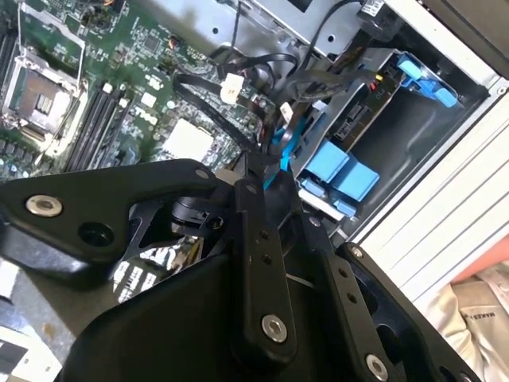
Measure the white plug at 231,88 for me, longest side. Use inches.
Approximately 0.9 inches.
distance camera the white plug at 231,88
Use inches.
Approximately 9.4 inches.
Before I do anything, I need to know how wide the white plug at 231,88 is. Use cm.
Approximately 1.5 centimetres.
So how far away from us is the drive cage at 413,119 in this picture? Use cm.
Approximately 26.9 centimetres.
